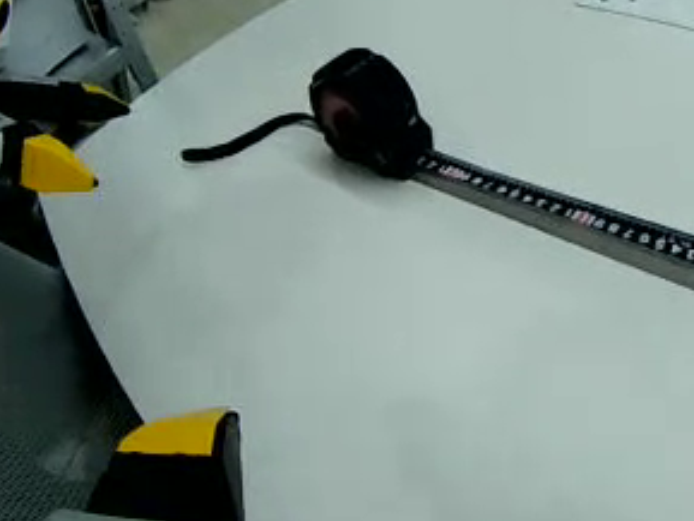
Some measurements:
Give the 3D distance separating the spot at pixel <668, 349> and the spot at pixel <582, 452>. Answer: Approximately 0.073m
Give the 3D distance separating the spot at pixel <471, 231> and the spot at pixel <488, 478>. Answer: Approximately 0.158m
Give the 3D distance separating the spot at pixel <217, 6> and the spot at pixel <207, 51>. Answer: Approximately 3.001m
Tell me if the spot at pixel <217, 6> is beyond 2m from the camera. Reply YES or NO. Answer: YES
